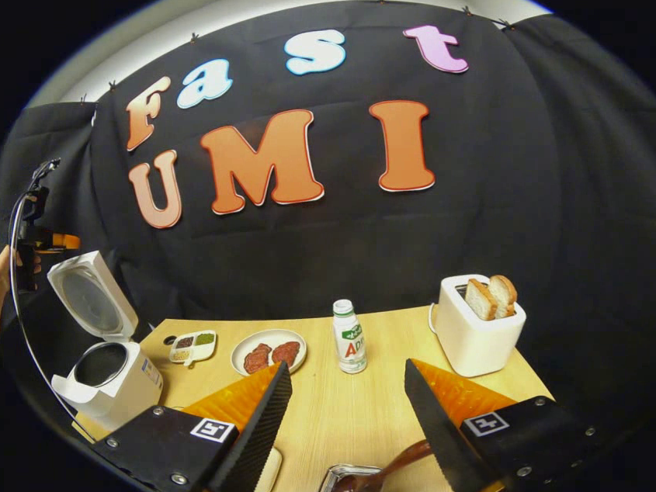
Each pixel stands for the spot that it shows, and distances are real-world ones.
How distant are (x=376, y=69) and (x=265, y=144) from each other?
412 mm

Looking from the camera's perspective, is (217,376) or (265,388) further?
(217,376)

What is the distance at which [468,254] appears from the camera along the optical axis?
2.177 feet

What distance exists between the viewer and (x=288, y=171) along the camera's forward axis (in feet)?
2.165

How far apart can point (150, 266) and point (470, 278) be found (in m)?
1.168

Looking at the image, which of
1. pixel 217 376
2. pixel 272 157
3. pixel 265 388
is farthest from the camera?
pixel 272 157

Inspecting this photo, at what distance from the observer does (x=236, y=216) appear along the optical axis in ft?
2.410

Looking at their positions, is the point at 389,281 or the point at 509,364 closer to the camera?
the point at 509,364

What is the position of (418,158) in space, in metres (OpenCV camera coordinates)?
(0.237, -0.268, 0.601)

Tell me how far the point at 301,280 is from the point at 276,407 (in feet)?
2.212

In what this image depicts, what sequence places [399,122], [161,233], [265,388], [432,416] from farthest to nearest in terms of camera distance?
[161,233], [399,122], [265,388], [432,416]

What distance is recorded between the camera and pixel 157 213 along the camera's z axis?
0.783 metres

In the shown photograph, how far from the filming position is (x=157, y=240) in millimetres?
834

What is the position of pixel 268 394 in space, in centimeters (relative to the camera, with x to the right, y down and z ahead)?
(-3.1, 8.4, 10.2)

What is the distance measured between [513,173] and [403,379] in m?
0.690

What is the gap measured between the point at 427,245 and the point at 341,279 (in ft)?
0.925

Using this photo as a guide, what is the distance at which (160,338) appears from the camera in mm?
703

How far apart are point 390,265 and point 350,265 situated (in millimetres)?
116

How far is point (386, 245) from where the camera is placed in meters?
0.692

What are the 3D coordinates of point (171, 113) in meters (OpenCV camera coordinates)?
(-0.559, -0.536, 0.631)

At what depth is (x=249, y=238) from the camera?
29.69 inches

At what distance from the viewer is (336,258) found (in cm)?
73.0

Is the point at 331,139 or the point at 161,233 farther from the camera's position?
the point at 161,233
